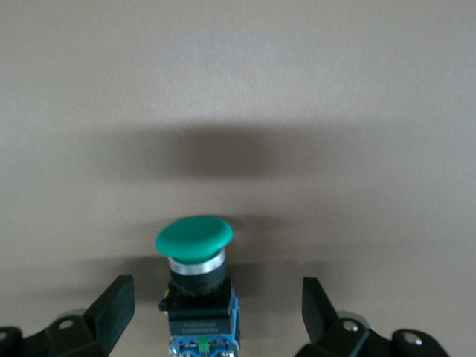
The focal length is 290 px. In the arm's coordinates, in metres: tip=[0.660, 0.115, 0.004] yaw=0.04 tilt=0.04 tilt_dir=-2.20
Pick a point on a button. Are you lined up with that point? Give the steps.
Button: at (195, 279)
Spot straight below the gripper: (220, 284)
Error right in the picture: about -0.010 m
Error up in the picture: about 0.013 m
Picture right, in the arm's axes = (cos(yaw), sin(yaw)) = (cos(0.04), sin(0.04)) = (0.999, 0.040)
Picture up, in the arm's axes = (-sin(yaw), cos(yaw)) = (-0.040, 0.999)
Move = error right * picture right + error up * picture up = -0.010 * (0.999, 0.040) + 0.013 * (-0.040, 0.999) = (-0.011, 0.013) m
Goal = tip + move = (0.660, 0.115) + (-0.011, 0.013) = (0.649, 0.128) m
Length of the move = sqrt((-0.011)^2 + 0.013^2) = 0.017 m
Lined up (within 0.02 m)? 0.017 < 0.02, so yes
